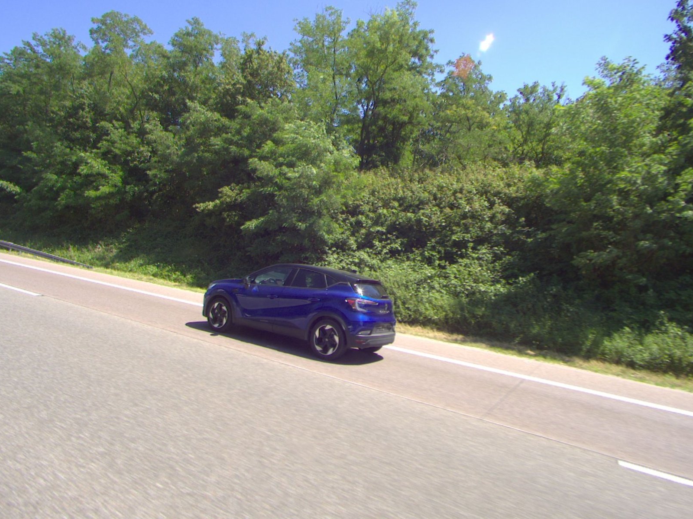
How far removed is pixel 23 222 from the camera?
120 ft

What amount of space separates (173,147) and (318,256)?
12804mm

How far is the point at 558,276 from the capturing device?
1670 centimetres

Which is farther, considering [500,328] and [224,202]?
[224,202]

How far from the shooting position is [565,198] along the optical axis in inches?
565

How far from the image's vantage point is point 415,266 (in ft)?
60.7

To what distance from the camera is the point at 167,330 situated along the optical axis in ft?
26.6

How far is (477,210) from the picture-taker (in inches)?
768

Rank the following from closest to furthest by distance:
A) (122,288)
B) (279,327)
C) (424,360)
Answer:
(279,327)
(424,360)
(122,288)

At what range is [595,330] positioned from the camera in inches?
521

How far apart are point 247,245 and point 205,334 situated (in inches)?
578

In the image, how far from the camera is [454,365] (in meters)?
8.57

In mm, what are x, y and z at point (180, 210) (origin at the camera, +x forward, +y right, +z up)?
(29446, -11466, 3258)

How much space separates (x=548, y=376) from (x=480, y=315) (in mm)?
5607

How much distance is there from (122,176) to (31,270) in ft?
46.4

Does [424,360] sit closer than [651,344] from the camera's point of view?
Yes

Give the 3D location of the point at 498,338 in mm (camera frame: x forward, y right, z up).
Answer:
(13737, 4876, -2459)

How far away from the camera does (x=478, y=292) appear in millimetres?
16171

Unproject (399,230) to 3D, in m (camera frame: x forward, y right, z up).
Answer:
(21.28, 2.59, 1.36)

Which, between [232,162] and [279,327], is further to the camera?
[232,162]

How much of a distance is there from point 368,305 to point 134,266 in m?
20.3

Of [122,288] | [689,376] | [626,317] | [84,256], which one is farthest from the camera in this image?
[84,256]

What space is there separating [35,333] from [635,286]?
16638mm
